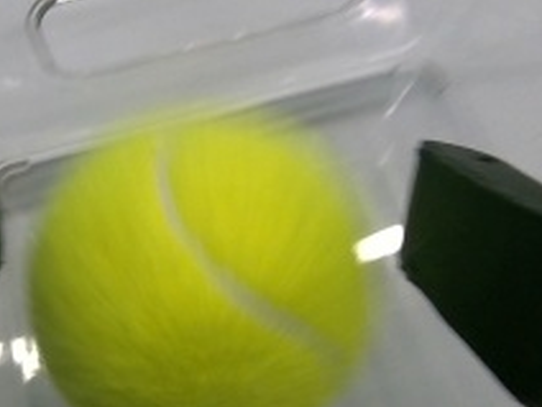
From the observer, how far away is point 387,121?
0.613ft

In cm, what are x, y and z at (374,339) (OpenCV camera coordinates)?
(2.8, 3.8, 16.1)

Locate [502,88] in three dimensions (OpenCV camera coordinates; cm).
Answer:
(7.2, -3.6, 19.5)

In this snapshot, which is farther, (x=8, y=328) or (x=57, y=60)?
(x=57, y=60)

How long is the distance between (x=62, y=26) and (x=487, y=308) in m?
0.166

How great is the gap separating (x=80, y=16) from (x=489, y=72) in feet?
0.458

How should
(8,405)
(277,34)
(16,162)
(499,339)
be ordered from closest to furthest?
(499,339)
(8,405)
(16,162)
(277,34)

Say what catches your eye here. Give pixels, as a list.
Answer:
- yellow tennis ball [205, 293]

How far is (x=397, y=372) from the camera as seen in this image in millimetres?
158

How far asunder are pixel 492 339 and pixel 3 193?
143 mm

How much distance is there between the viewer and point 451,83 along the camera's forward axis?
19.4cm

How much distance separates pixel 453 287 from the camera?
0.099 metres

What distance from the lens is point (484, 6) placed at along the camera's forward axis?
8.13 inches

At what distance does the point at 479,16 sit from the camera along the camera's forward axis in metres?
0.205

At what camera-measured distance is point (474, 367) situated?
16.1 centimetres

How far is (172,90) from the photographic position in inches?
7.28

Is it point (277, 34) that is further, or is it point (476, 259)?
point (277, 34)

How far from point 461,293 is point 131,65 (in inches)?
5.30
